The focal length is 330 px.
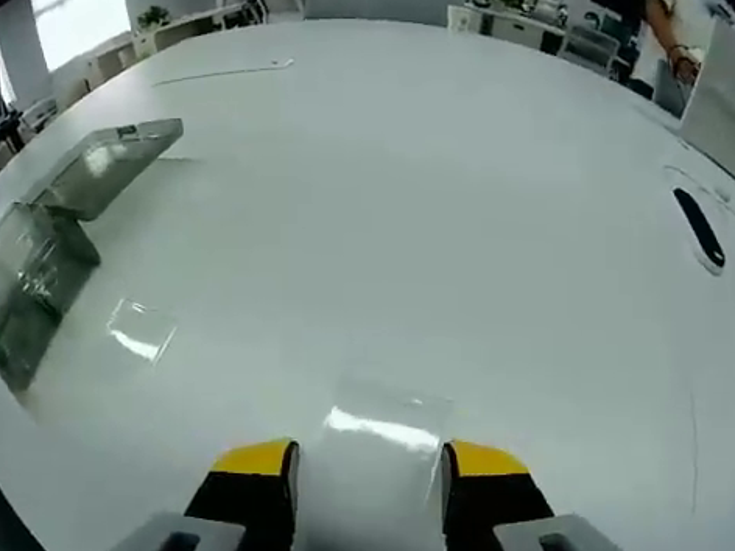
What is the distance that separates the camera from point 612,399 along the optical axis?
12.4 cm

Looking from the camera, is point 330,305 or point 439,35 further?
point 439,35

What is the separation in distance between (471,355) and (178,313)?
0.149 metres

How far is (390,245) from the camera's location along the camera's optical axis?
183mm

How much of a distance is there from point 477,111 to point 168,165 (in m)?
0.315

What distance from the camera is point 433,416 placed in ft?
0.408

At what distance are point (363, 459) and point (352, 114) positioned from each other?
0.291m

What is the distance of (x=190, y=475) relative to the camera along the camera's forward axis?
104mm

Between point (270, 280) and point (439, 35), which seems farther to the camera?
point (439, 35)

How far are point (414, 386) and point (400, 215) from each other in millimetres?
106

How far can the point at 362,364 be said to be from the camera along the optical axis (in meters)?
0.138

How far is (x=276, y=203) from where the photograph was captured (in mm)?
206

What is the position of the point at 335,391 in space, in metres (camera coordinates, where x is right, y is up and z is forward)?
(-0.013, -0.048, 0.131)

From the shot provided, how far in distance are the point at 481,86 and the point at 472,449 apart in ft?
1.453

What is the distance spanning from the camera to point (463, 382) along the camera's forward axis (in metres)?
0.133

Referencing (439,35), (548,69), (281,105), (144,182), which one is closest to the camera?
(144,182)

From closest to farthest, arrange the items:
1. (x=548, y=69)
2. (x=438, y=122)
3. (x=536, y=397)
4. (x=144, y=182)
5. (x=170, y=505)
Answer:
(x=170, y=505) < (x=536, y=397) < (x=144, y=182) < (x=438, y=122) < (x=548, y=69)

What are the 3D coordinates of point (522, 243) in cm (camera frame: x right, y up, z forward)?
(9.5, 2.1, 18.7)

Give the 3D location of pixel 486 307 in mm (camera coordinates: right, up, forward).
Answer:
(60, -15, 158)

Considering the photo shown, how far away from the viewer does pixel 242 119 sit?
0.973 feet

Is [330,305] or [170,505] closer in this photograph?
[170,505]

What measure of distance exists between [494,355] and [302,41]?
0.707 metres

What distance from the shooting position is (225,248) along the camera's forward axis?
0.595 ft
